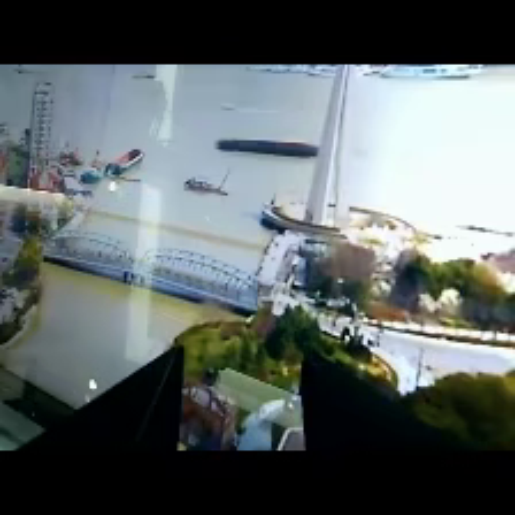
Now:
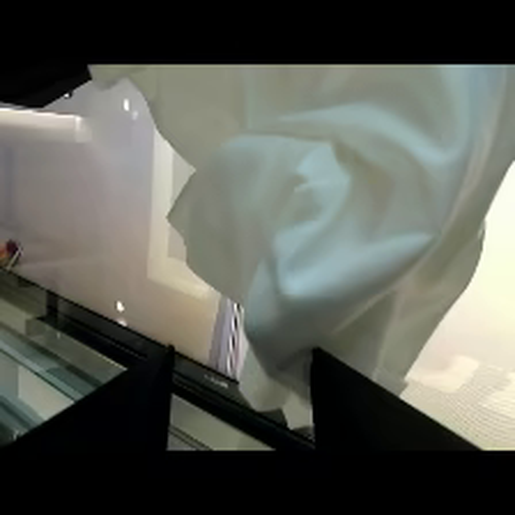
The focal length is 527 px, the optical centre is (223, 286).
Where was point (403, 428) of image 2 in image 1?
on the gripper
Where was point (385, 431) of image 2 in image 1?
on the gripper
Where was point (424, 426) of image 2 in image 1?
on the gripper
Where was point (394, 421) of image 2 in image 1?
on the gripper
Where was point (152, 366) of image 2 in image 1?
on the gripper
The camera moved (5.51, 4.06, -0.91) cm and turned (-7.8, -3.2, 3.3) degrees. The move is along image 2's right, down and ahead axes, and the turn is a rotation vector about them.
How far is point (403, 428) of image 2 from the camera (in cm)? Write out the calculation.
Match in image 1: it moves with the camera, so can't triangulate
Depth ≈ 13.1 cm
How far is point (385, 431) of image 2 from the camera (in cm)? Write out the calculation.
Match in image 1: it moves with the camera, so can't triangulate
Depth ≈ 13.1 cm
